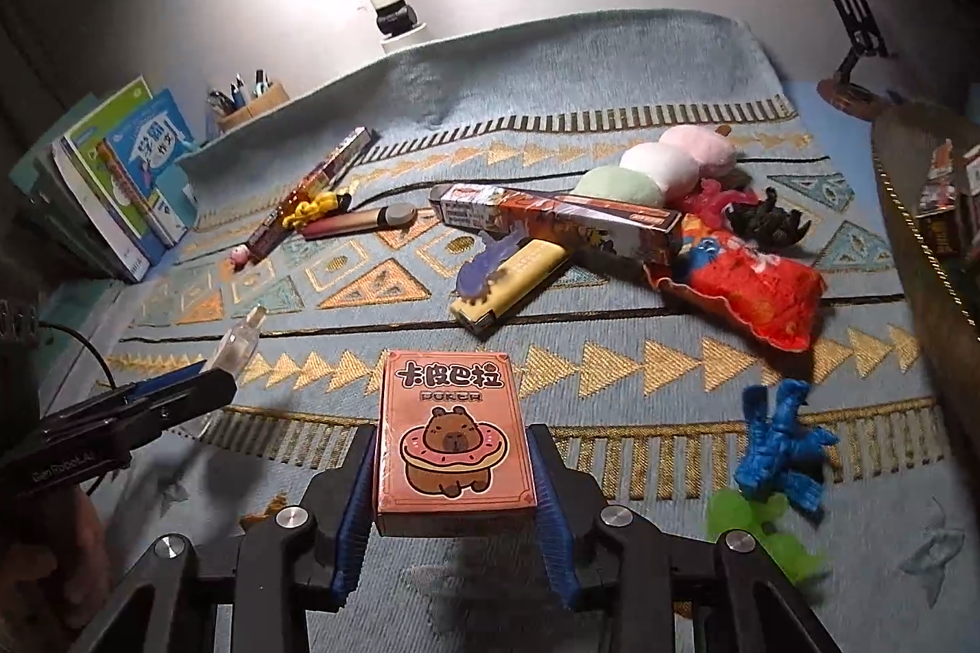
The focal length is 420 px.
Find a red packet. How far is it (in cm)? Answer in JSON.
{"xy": [452, 440], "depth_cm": 10.7}
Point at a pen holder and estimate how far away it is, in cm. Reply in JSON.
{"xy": [277, 93], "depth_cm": 40.8}
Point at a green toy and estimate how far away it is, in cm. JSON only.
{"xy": [726, 512], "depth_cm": 10.3}
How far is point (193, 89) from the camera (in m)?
0.466
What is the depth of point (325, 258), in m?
0.319
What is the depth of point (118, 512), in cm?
22.6
